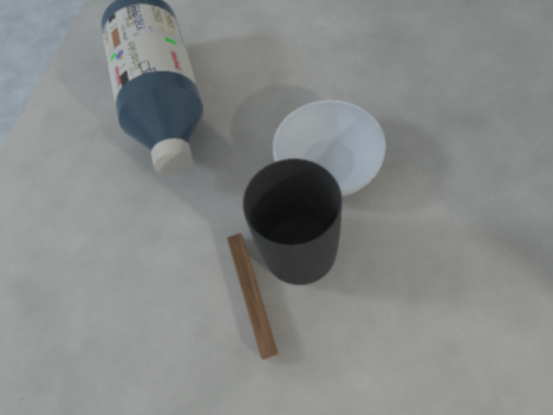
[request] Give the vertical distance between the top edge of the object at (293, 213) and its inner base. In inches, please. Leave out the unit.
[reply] 3.1
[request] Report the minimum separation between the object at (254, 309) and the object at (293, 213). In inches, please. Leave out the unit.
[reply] 0.4
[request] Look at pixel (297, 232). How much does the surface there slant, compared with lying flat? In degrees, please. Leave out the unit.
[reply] 0
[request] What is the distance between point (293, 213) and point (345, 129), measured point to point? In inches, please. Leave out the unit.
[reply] 3.5
